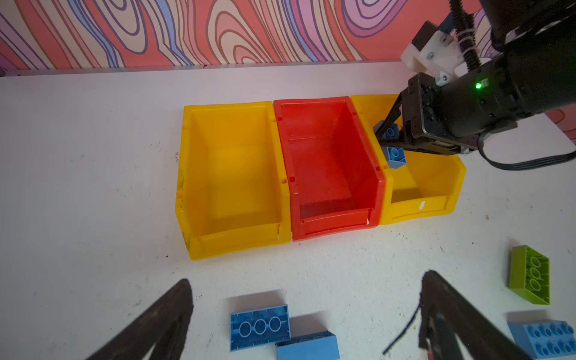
Q: Compared with the green brick near x=525, y=263, does the blue brick near x=261, y=326 have more room between it and the photo's bottom edge?
A: no
Q: Which direction, right or left in the image, do you nudge the blue brick near x=261, y=326 to move it nearer the green brick near x=525, y=263?
A: right
Q: Which direction, left or right, do you sweep the green brick near x=525, y=263 to get it closer to the gripper, as the camera sees it?
A: left
Q: If the image is read out row by row starting from the top, is the blue brick near x=261, y=326 reached after the green brick near x=525, y=263?
A: yes
